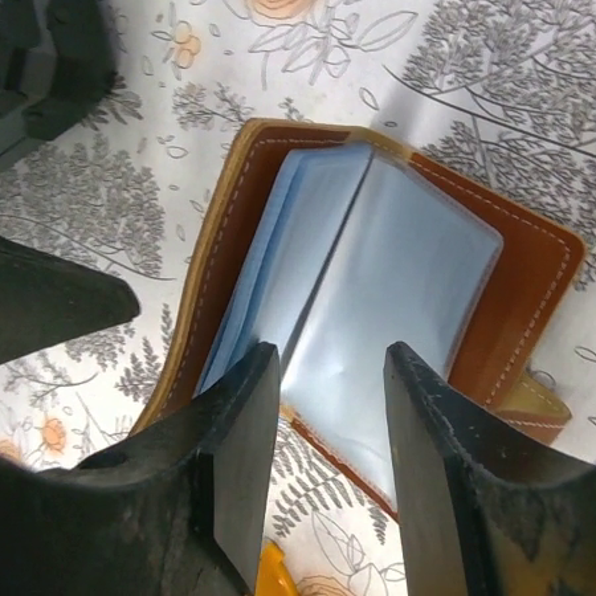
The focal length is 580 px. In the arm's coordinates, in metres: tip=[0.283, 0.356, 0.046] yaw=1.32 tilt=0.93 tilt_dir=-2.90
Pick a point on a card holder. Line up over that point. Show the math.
Card holder: pixel (541, 257)
Spot straight below the gripper: (344, 350)
Gap right in the picture ≈ 0.045 m
Gap up in the picture ≈ 0.025 m
Picture right, in the arm's axes = (cos(yaw), sin(yaw)) = (cos(1.32), sin(1.32)) = (0.248, 0.969)
Picture up, in the arm's axes = (-sin(yaw), cos(yaw)) = (-0.969, 0.248)
Move = gap right × picture right + gap up × picture up = 0.045 × (0.248, 0.969) + 0.025 × (-0.969, 0.248) = (-0.013, 0.050) m
Goal = tip + move = (0.283, 0.356) + (-0.013, 0.050) = (0.270, 0.406) m
Length of the move = √((-0.013)² + 0.050²) = 0.052 m
Lined up already (within 0.02 m)? 0.052 ≥ 0.02, so no
